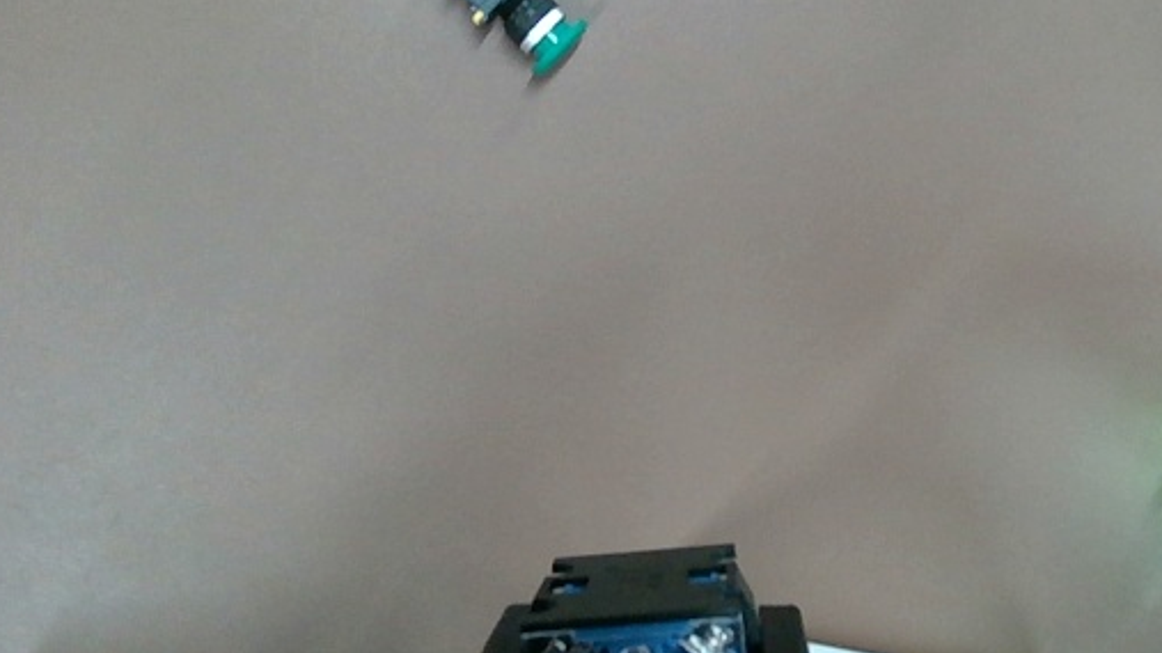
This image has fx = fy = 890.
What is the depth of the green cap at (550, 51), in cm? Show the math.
Actual span ~ 3.8 cm
Edge pixels: (531, 71), (583, 19)
Apparent span = sqrt((583 - 531)**2 + (71 - 19)**2) = 74 px
Depth = focal length * actual span / apparent span = 890 * 3.8 / 74 = 45.7 cm
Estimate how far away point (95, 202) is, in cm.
44.6
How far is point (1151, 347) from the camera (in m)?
0.615
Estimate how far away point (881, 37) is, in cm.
51.4
